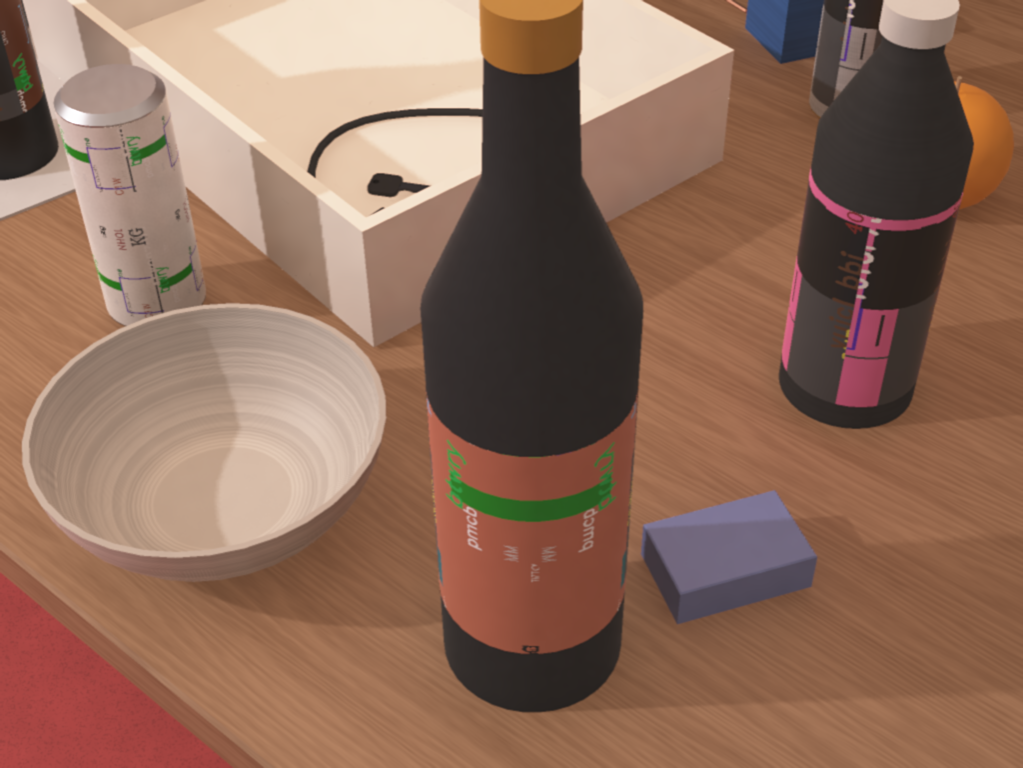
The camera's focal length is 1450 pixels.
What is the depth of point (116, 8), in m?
0.979
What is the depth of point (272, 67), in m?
0.955
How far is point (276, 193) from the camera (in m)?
0.764
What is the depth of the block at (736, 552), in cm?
62.8
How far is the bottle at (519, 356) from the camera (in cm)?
49.2
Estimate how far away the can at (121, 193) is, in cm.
69.8
